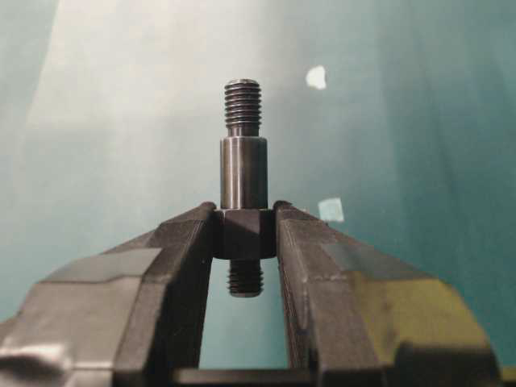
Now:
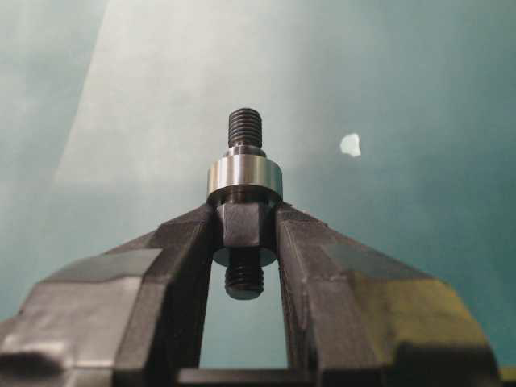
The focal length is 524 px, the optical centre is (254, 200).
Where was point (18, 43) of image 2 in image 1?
out of view
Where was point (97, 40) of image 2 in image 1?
out of view
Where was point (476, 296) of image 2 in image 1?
[433, 218]
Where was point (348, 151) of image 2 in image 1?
[314, 83]
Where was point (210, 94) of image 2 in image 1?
[179, 29]
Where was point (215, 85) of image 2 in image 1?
[184, 19]
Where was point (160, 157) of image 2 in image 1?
[132, 94]
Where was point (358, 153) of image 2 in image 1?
[324, 86]
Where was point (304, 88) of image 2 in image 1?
[273, 21]
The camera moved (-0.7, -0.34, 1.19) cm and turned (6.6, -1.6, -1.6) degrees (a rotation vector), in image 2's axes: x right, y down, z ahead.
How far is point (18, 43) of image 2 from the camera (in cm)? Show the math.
In image 1: out of view, so can't triangulate
Estimated depth ~ 36.4 cm
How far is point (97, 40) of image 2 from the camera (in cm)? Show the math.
In image 1: out of view, so can't triangulate
Estimated depth ~ 35.7 cm
